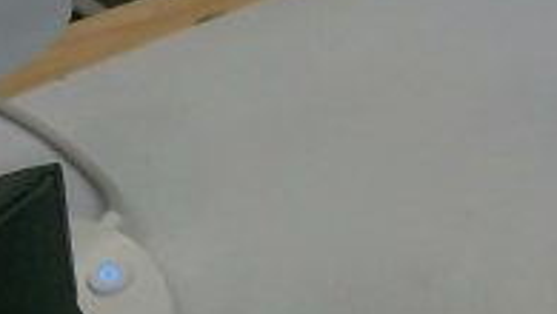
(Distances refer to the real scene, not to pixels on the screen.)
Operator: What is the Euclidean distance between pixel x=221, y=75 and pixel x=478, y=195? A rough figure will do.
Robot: 0.18 m
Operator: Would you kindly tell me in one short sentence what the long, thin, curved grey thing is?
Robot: It is a cable.
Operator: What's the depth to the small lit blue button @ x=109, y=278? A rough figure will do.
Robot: 0.23 m
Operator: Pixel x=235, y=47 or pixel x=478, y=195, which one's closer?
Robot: pixel x=478, y=195
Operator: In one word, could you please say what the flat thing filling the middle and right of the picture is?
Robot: Table
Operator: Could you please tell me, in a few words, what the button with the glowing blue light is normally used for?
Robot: Switching a device on or off
